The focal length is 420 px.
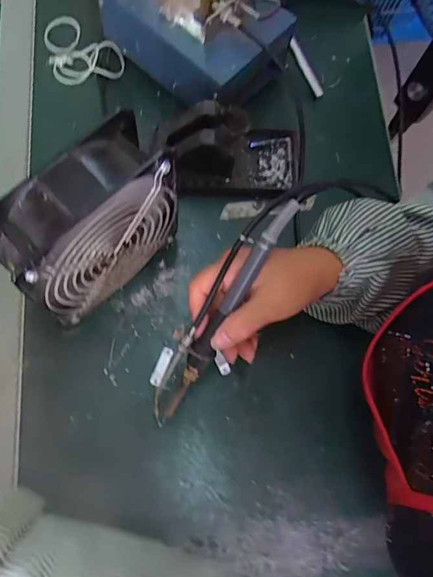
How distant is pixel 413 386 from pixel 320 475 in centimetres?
12.6

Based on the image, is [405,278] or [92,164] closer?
[92,164]

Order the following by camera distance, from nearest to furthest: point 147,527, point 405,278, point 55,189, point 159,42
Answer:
point 55,189, point 147,527, point 405,278, point 159,42

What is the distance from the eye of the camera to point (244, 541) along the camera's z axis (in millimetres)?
356

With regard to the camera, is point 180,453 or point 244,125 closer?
point 180,453

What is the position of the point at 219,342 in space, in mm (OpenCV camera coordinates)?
(1, 42, 324)

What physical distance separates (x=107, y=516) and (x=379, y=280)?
0.987 ft

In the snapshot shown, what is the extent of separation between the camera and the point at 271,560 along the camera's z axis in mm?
354

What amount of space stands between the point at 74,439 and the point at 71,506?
2.24 inches

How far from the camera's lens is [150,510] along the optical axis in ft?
1.163

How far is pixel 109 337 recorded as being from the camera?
1.319ft

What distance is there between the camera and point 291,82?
0.489 m

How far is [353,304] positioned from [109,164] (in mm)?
237

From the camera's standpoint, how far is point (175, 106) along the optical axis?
0.496 m

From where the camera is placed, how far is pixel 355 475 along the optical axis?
38.1 cm

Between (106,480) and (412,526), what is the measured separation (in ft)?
0.783

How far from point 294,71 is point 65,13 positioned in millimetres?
276

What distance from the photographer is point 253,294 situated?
0.325 metres

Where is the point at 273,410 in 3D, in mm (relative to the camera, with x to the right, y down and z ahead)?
(52, 115, 397)

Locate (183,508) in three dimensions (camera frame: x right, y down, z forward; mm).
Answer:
(-30, 196, 360)

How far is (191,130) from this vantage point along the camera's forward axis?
1.367 ft

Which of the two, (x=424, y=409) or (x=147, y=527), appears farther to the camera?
(x=147, y=527)

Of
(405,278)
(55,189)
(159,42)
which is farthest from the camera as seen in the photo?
(159,42)
